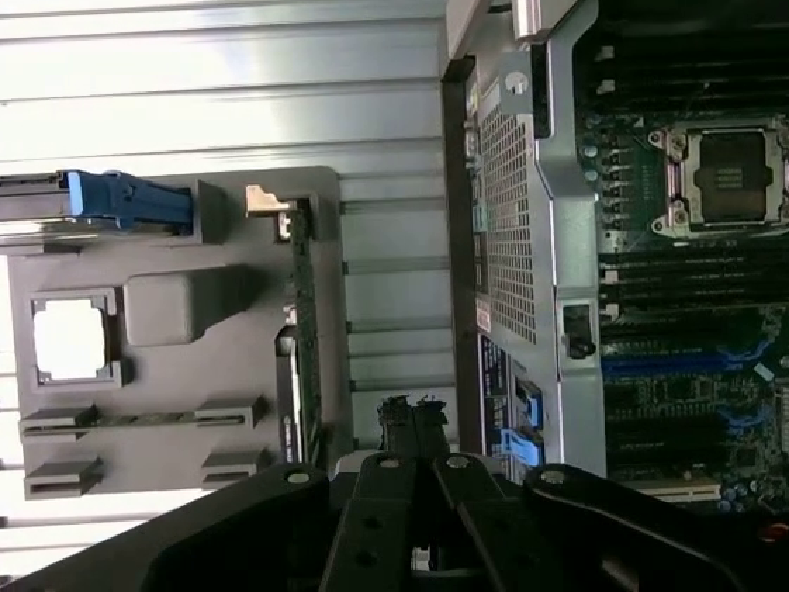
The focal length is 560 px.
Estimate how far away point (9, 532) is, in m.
0.375
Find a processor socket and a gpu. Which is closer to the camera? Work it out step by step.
Processor socket: at (720, 176), depth ≈ 34.9 cm
Gpu: at (301, 325), depth ≈ 29.4 cm
Compare the depths: 29.4 < 34.9
Closer: gpu
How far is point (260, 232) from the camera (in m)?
0.363
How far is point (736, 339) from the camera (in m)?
0.354
